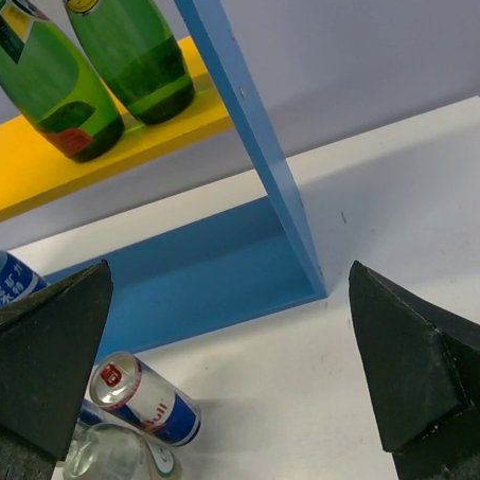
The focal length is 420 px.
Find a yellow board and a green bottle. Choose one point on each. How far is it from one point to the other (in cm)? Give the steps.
Yellow board: pixel (2, 173), depth ≈ 42.0 cm
Green bottle: pixel (37, 66), depth ≈ 29.9 cm
Gap in the image plane ≈ 11.4 cm
Depth gap = 42.0 - 29.9 = 12.1 cm
Straight-line distance = √(gap in the image plane² + depth gap²) = √(11.4² + 12.1²) = 16.6 cm
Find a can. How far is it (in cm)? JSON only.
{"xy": [126, 389], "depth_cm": 36.7}
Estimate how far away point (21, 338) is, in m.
0.092
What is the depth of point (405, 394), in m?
0.097
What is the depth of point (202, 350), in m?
0.521
